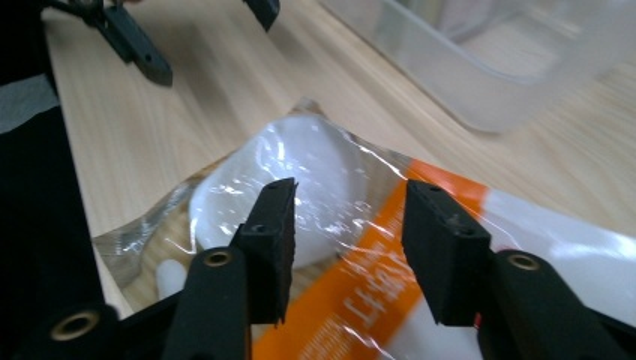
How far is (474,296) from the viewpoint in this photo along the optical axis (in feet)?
0.235

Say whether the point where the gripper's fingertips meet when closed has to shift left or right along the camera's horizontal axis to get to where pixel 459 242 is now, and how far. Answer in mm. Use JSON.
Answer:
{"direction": "right", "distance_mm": 21}

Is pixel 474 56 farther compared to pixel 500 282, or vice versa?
pixel 474 56

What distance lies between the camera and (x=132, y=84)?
255 mm

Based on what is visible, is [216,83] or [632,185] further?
[216,83]

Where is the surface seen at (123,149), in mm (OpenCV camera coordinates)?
(-132, -21, 220)

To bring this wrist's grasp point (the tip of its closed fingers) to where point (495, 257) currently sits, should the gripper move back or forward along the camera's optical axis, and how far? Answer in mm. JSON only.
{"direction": "back", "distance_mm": 45}

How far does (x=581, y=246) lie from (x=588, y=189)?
0.055 meters

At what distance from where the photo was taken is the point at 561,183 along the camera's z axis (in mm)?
180

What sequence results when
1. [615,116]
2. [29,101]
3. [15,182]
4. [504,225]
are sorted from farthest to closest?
[29,101], [15,182], [615,116], [504,225]

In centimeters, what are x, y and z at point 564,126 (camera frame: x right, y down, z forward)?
(15.2, -3.3, 20.0)

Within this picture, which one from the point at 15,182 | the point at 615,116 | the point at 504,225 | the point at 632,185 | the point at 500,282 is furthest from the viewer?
the point at 15,182

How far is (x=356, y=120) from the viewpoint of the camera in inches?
8.48

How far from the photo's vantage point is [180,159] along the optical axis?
0.211m

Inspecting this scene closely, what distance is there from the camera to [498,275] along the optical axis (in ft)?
0.209

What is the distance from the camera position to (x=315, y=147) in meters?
0.163

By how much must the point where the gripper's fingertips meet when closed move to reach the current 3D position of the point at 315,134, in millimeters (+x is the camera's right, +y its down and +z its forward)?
(-10, -30, 53)

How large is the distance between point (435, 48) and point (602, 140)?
114mm

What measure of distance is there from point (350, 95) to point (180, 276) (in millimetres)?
156

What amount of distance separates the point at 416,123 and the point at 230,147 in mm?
122

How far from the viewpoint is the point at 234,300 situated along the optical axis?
5.5 cm

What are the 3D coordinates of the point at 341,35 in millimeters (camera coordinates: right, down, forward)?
(19, -118, 265)

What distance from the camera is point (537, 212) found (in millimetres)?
146

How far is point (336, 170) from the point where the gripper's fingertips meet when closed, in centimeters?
4.6

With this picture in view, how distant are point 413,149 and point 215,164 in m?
0.123

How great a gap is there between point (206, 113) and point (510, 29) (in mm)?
240

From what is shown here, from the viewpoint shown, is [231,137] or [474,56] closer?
[231,137]
